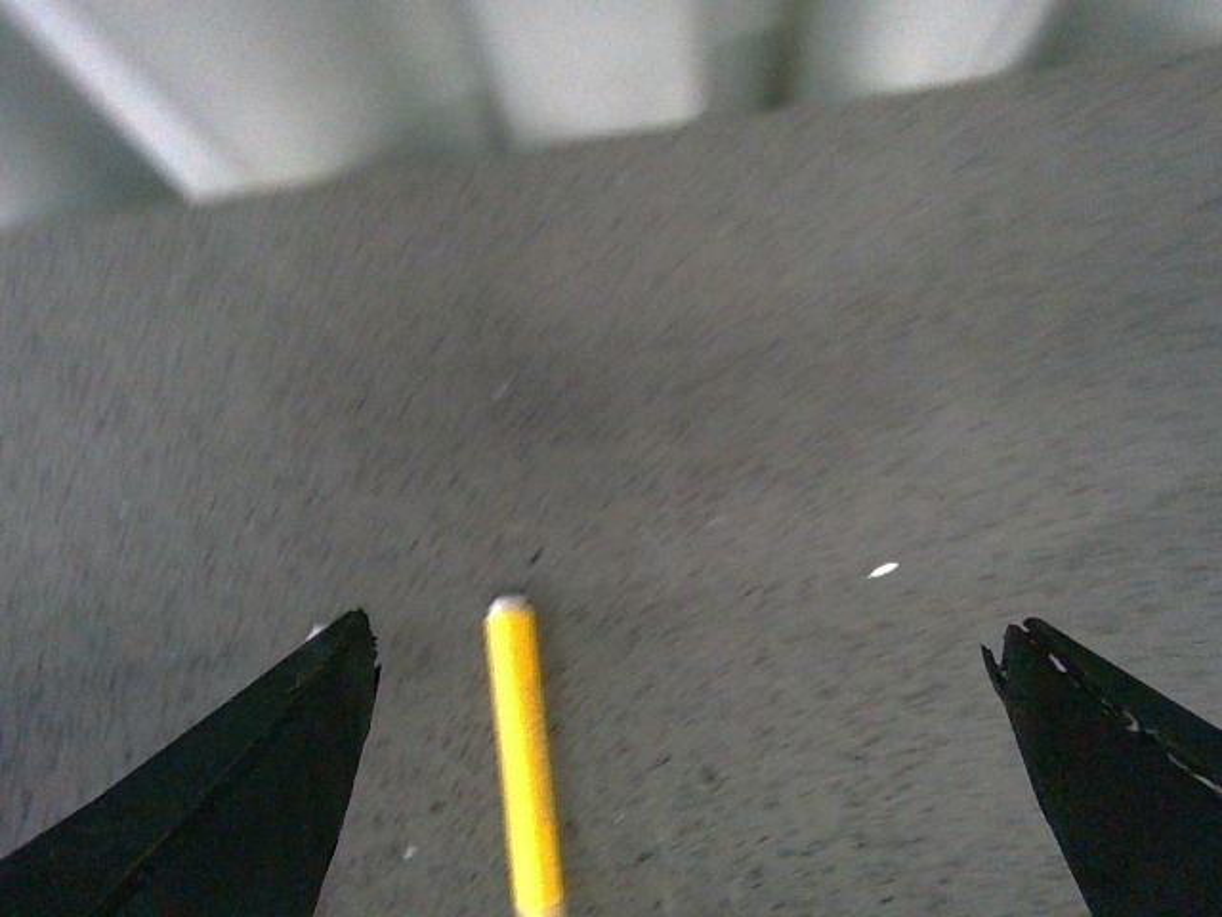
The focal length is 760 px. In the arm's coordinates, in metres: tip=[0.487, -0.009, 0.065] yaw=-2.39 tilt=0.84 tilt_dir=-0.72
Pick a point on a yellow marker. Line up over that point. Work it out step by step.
Yellow marker: pixel (520, 717)
Where the gripper would land: (681, 681)
Gap right in the image ≈ -0.051 m
Gap up in the image ≈ -0.012 m
Image right, in the arm's axes = (cos(yaw), sin(yaw)) = (cos(-2.39), sin(-2.39)) = (-0.731, -0.683)
Image up, in the arm's axes = (-sin(yaw), cos(yaw)) = (0.683, -0.731)
Move = gap right × image right + gap up × image up = -0.051 × (-0.731, -0.683) + (-0.012) × (0.683, -0.731) = (0.029, 0.044) m
Goal = tip + move = (0.487, -0.009) + (0.029, 0.044) = (0.516, 0.035) m
Length of the move = √(0.029² + 0.044²) = 0.053 m
Lined up to begin with (within 0.02 m)? 0.053 ≥ 0.02, so no
